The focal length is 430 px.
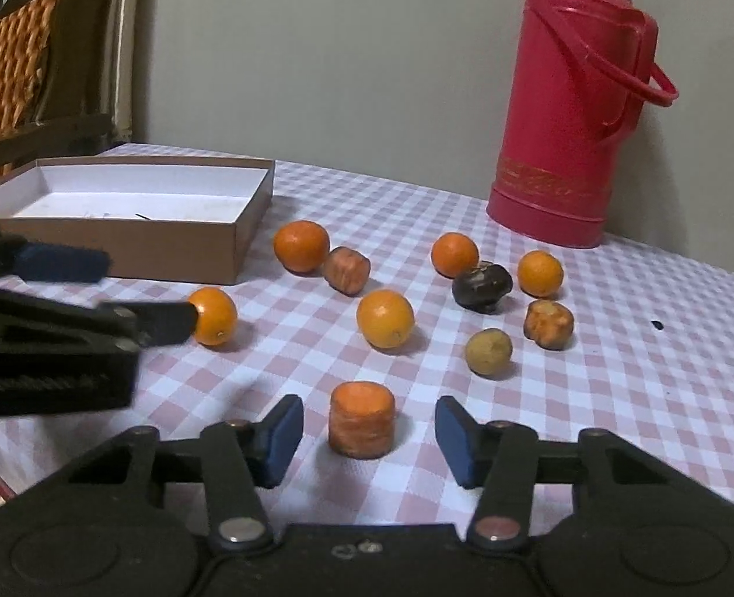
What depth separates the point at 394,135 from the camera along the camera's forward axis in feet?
2.015

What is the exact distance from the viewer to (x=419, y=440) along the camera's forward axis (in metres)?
0.185

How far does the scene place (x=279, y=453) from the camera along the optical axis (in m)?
0.100

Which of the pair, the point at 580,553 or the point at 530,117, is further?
the point at 530,117

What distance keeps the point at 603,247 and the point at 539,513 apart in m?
0.416

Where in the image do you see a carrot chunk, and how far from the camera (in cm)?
(363, 418), 16.4 cm

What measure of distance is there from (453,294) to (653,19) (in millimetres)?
358

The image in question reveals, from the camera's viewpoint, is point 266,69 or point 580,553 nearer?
point 580,553

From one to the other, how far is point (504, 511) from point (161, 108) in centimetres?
88.6

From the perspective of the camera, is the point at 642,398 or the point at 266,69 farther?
the point at 266,69

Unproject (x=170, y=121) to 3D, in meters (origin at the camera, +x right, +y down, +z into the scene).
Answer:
(-0.383, -0.343, 0.728)

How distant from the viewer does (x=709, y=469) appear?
0.165m

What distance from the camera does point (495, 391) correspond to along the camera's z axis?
0.221 m

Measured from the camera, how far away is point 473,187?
606 millimetres

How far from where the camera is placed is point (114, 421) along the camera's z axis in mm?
168

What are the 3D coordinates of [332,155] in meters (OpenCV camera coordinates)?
(-0.055, -0.226, 0.659)

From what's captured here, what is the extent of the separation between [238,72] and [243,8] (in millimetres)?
117

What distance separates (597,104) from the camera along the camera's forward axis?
373 millimetres
